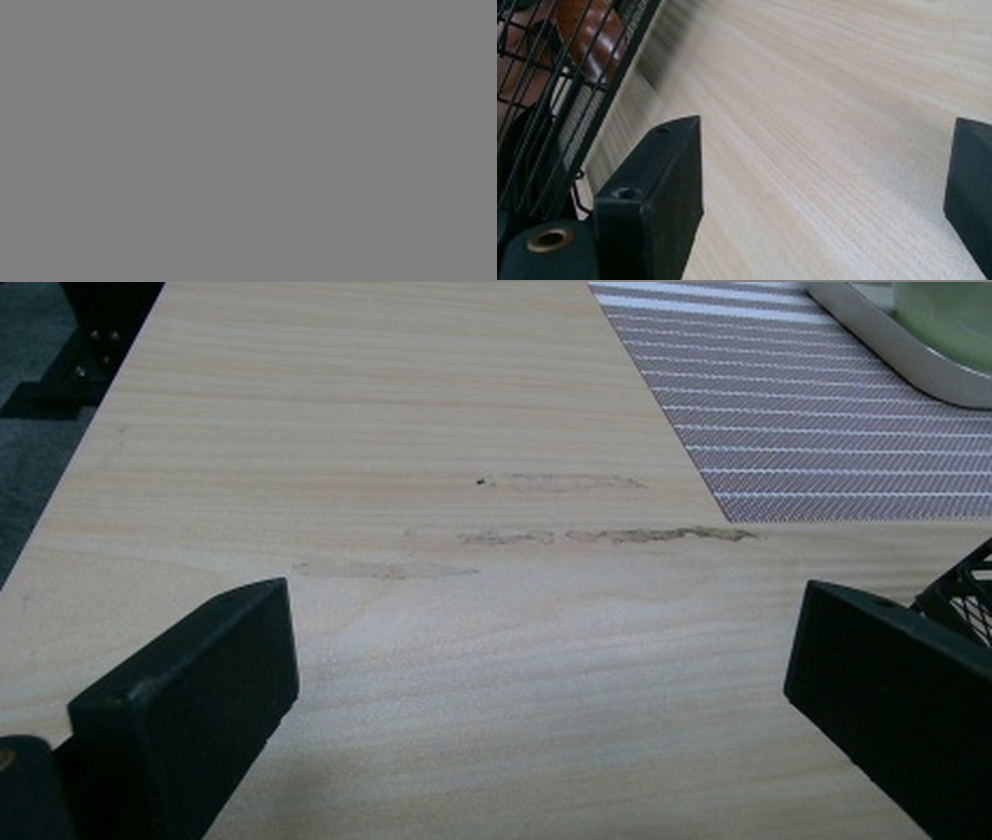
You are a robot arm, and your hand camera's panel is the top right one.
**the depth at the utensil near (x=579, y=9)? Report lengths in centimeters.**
29.3 cm.

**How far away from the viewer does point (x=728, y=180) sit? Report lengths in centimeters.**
22.1 cm.

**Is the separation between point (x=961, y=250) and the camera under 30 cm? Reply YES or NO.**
YES.

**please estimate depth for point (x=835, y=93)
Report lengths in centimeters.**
17.9 cm.

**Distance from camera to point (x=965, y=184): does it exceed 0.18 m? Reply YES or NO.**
NO.

